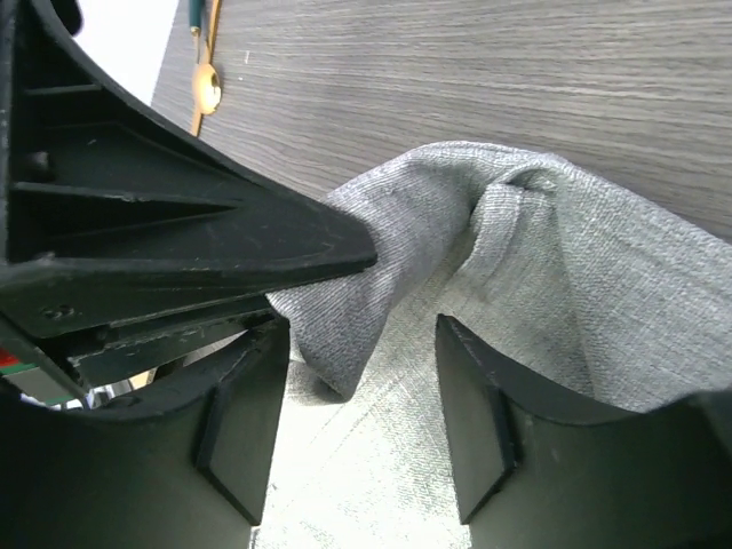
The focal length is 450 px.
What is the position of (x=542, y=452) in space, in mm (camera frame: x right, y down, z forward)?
(24, 24, 61)

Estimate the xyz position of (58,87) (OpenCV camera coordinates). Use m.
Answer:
(-0.082, -0.050, 0.118)

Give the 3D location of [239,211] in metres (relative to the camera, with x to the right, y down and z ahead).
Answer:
(-0.032, -0.016, 0.113)

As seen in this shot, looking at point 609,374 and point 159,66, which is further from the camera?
point 159,66

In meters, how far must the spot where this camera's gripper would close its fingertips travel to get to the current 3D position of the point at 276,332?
0.031

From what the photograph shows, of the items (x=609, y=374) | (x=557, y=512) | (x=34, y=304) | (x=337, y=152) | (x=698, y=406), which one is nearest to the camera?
(x=698, y=406)

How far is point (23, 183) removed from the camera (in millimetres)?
89

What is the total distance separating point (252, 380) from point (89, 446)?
0.059 meters

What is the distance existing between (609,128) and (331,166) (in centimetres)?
15.1

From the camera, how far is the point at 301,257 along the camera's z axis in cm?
10.9

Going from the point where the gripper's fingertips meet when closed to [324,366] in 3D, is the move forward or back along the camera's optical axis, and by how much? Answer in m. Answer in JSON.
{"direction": "back", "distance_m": 0.036}

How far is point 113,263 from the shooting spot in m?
0.086

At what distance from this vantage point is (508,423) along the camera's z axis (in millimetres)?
76

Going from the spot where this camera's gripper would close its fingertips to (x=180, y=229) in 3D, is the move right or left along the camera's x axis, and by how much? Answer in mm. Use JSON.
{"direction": "left", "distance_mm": 42}

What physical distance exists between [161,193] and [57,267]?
0.116ft

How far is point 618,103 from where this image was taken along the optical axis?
148 millimetres

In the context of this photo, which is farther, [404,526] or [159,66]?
[159,66]

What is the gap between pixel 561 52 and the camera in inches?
6.51

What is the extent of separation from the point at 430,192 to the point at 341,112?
14.6cm

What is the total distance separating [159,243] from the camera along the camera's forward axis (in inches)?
4.03

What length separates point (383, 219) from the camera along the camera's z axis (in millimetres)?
124

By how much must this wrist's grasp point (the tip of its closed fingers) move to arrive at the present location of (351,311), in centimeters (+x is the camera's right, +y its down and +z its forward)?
(-0.1, -0.8, -3.4)

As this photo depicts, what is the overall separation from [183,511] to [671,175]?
0.152m

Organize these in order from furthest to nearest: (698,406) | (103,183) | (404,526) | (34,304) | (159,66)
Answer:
1. (159,66)
2. (404,526)
3. (103,183)
4. (34,304)
5. (698,406)

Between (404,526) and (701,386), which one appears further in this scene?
(404,526)

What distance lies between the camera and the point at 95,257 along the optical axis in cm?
9.6

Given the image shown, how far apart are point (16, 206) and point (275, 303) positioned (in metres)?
0.056
